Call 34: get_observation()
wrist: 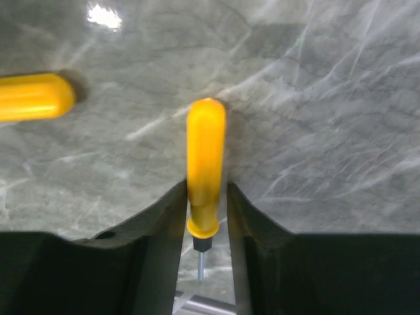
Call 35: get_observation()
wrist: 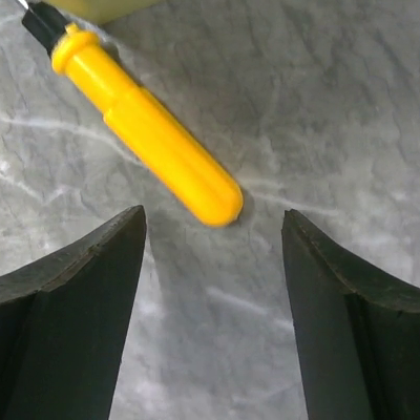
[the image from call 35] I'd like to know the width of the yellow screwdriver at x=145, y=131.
Around 0.019 meters, I'd say.
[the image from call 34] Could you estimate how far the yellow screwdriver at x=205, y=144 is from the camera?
About 0.116 meters.
